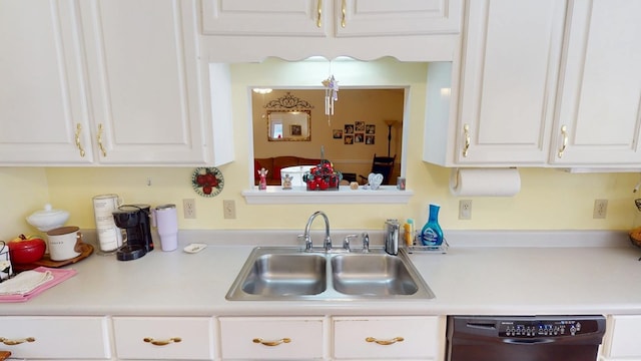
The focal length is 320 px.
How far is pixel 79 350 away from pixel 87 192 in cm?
89

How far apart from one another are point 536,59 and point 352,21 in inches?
30.7

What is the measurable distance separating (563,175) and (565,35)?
2.60 feet

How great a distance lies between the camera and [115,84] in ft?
4.46

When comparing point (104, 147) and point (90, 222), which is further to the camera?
point (90, 222)

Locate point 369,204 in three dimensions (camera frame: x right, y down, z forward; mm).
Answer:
(273, 132, 1788)

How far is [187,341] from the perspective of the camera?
1.23 meters

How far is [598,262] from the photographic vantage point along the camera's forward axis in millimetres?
1575

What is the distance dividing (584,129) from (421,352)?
1165mm

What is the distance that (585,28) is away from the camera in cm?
129

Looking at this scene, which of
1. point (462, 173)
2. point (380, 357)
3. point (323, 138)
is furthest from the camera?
point (323, 138)

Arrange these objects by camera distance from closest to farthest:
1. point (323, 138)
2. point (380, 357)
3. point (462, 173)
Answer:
point (380, 357)
point (462, 173)
point (323, 138)

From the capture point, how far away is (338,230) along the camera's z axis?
5.93ft

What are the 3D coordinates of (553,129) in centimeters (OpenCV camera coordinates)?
(101, -22, 137)

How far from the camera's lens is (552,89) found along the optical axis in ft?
4.40

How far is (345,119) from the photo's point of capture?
235 inches

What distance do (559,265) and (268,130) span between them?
5.04 meters

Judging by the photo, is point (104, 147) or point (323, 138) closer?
point (104, 147)

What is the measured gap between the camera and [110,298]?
4.09ft

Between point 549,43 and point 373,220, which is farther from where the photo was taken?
point 373,220

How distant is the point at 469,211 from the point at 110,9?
1.97 meters

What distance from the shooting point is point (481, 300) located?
1229mm

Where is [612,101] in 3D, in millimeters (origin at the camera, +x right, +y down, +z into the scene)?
(1234, -332, 1344)
